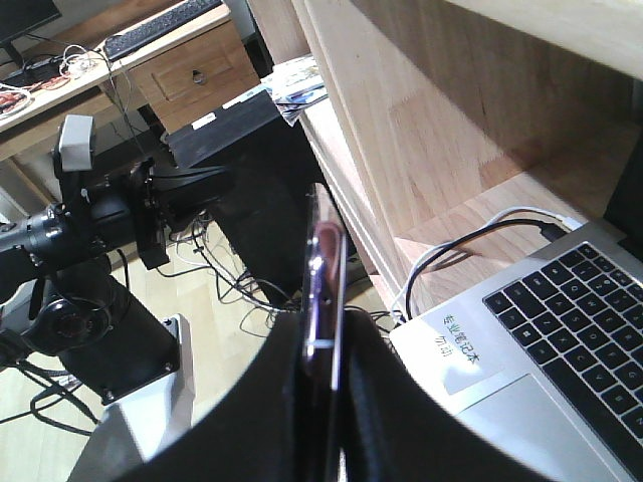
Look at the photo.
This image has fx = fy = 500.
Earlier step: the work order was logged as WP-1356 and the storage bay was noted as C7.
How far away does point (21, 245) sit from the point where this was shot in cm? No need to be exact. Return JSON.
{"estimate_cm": 43}
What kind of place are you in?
A cluttered indoor workspace with wooden furniture.
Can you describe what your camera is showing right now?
A silver laptop with black keys sits on a pale wooden surface at the right, with cables running from its side. At the left there is black jointed equipment that looks like a robotic arm, and behind it are a large black box-like object, loose cables and wooden furniture. A dark, blurry part that looks like my own gripper fills the lower middle of the view.
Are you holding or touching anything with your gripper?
Nothing that I can see.
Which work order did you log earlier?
The work order I logged was WP-1356.
